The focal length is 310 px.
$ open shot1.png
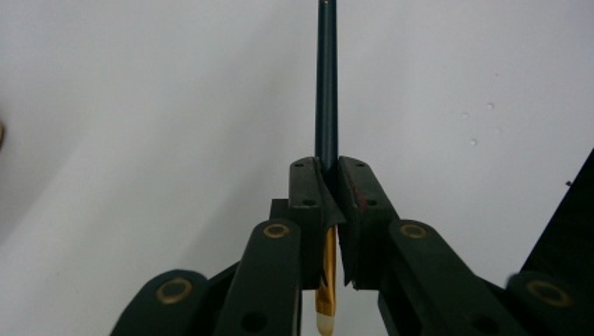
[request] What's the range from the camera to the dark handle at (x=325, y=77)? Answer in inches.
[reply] 3.6
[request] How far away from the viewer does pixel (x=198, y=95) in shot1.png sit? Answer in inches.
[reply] 6.9
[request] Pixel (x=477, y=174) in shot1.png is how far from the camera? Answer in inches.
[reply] 6.6
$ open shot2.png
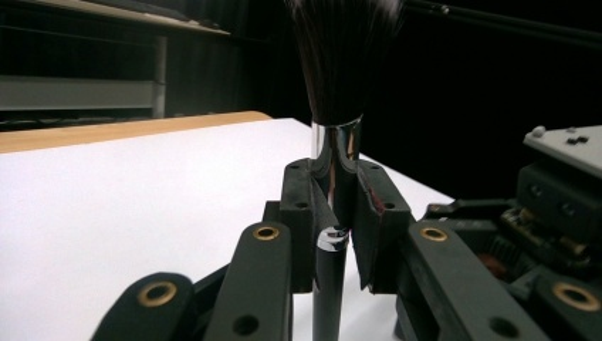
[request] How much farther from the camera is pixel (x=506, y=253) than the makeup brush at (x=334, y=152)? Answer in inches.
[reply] 3.9
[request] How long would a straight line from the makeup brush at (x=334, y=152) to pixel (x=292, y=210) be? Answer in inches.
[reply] 0.9
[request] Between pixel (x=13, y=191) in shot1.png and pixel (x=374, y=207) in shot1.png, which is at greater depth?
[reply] pixel (x=13, y=191) in shot1.png
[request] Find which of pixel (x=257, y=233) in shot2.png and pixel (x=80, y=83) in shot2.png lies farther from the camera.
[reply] pixel (x=80, y=83) in shot2.png
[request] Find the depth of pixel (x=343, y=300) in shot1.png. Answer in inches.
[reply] 6.4
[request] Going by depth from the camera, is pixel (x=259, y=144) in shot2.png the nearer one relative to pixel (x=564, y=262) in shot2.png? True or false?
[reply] false
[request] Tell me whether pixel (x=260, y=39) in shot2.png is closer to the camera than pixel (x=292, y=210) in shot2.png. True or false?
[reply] false
